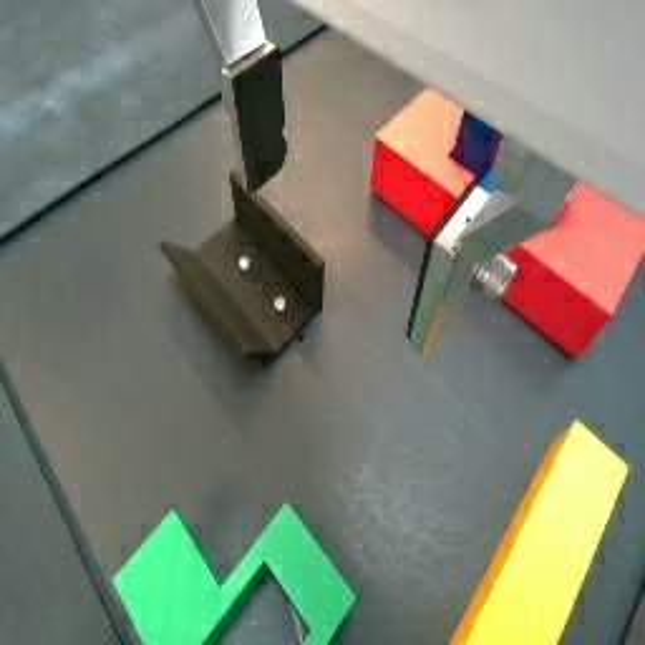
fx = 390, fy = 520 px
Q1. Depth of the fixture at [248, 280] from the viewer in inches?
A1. 14 inches

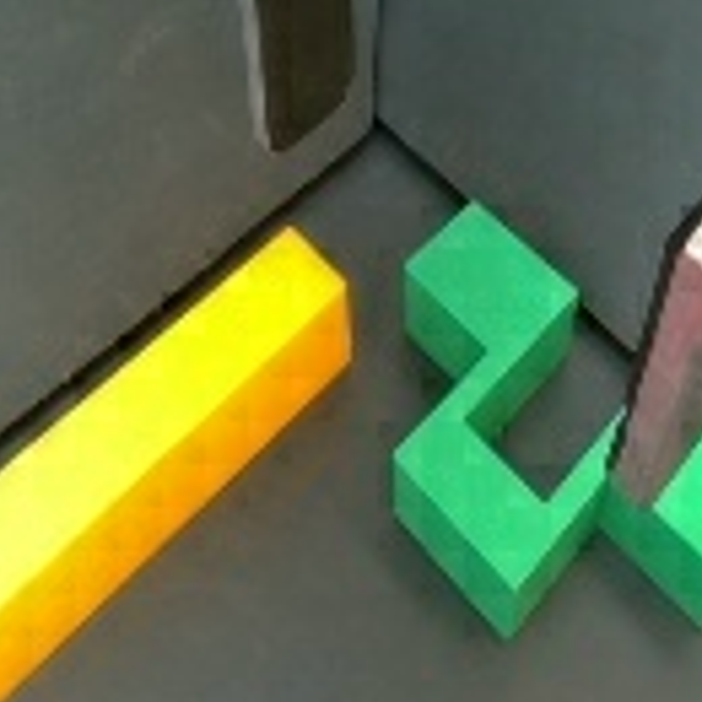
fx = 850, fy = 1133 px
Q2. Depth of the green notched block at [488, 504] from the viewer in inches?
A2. 12 inches

